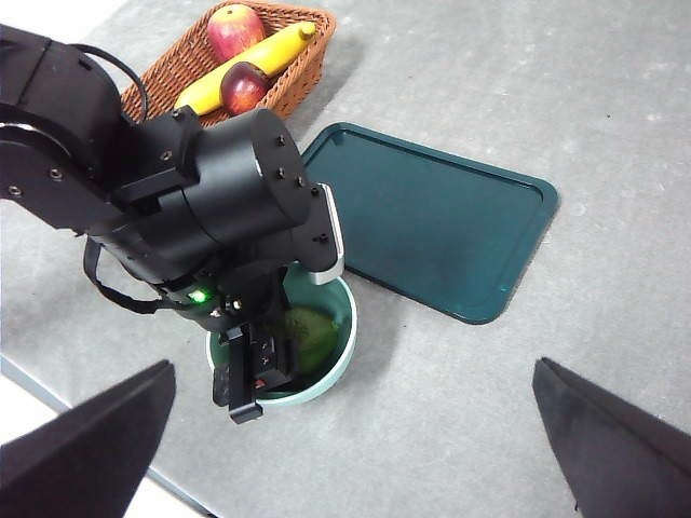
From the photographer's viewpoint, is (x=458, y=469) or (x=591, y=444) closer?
(x=591, y=444)

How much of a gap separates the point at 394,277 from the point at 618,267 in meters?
0.185

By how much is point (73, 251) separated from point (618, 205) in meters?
0.553

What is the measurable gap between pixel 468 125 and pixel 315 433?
0.350 m

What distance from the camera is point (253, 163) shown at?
0.734 ft

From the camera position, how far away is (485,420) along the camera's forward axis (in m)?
0.361

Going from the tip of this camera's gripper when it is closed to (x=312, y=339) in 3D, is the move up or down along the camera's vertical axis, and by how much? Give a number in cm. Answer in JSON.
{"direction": "down", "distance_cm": 3.3}

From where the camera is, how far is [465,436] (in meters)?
0.358

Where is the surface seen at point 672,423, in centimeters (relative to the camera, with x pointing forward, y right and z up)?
(33.7, 21.9, -11.5)

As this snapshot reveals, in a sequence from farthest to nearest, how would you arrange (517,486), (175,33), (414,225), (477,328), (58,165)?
(175,33) → (414,225) → (477,328) → (517,486) → (58,165)

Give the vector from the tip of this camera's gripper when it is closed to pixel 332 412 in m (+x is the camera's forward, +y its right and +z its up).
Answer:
(0.263, -0.019, -0.094)

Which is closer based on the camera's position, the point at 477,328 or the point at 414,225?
the point at 477,328

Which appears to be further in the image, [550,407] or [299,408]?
[299,408]

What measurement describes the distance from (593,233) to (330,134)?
0.292 metres

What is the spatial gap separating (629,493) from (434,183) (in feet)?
1.372

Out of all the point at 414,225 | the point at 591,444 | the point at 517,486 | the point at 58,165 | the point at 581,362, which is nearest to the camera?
the point at 591,444

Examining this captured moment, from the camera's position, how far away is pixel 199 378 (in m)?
0.425

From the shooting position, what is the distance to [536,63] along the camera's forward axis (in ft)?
1.828

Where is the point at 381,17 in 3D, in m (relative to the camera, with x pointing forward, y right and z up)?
(0.664, 0.037, 0.326)

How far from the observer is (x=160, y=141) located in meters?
0.228

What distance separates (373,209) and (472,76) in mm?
217

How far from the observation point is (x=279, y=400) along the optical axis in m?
0.335

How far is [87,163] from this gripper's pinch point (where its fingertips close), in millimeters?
162

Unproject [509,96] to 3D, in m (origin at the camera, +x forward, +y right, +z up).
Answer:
(0.537, 0.170, 0.177)

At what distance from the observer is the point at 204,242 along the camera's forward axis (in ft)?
0.801

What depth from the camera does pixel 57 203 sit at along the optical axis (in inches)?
8.58

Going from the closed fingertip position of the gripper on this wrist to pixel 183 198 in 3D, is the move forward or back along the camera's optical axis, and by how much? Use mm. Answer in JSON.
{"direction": "forward", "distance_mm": 107}
